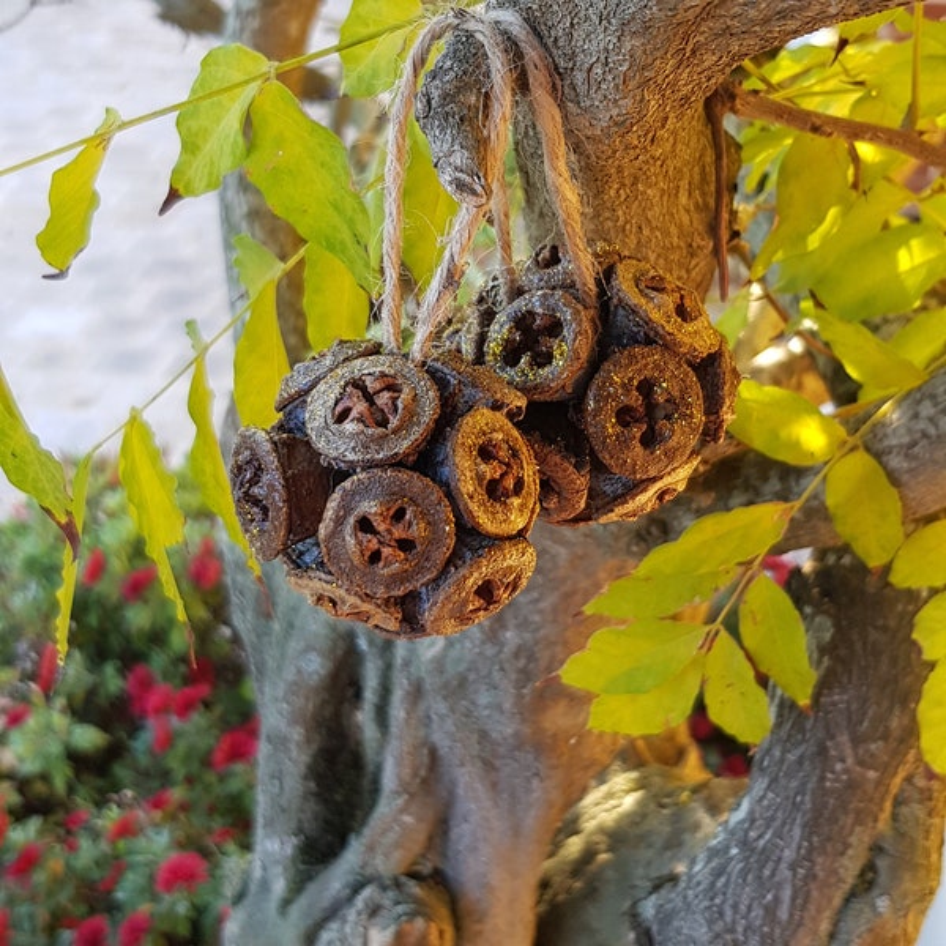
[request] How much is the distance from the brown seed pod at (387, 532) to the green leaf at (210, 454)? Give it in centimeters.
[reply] 7.9 cm.
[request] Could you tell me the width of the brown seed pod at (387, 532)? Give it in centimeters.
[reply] 2.2 cm.
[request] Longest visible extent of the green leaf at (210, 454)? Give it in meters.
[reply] 0.053 m.
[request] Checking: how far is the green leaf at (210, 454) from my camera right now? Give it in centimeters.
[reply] 33.7 cm.
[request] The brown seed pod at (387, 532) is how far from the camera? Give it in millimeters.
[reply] 270 mm.
